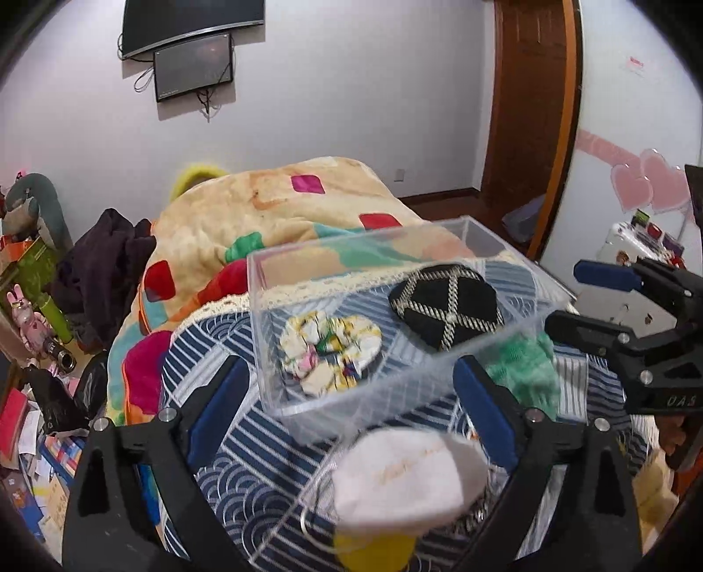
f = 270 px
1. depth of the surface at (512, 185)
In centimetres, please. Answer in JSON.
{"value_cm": 175.8}
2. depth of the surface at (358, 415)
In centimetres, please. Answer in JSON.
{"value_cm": 16.2}
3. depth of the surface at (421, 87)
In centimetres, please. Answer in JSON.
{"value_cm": 140.6}
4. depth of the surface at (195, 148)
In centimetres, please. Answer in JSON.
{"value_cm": 108.5}
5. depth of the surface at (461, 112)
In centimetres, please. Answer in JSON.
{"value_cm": 164.6}
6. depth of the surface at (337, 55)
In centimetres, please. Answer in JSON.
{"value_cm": 108.7}
